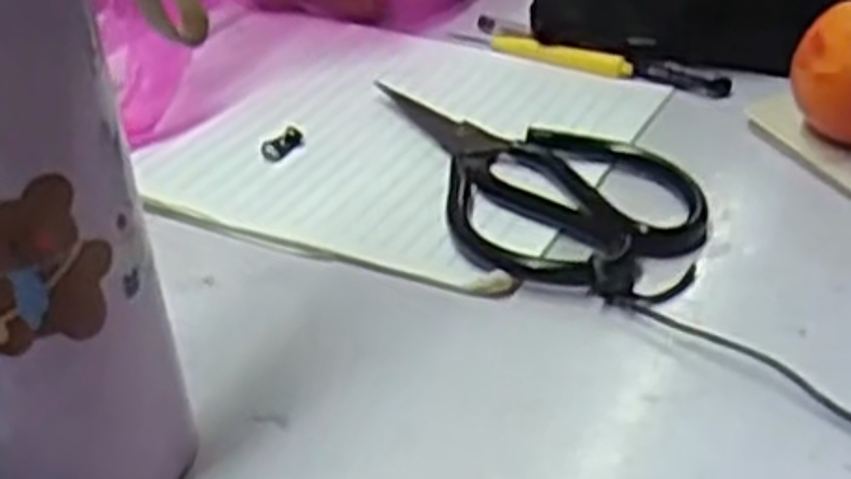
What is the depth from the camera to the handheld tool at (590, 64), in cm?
57.8
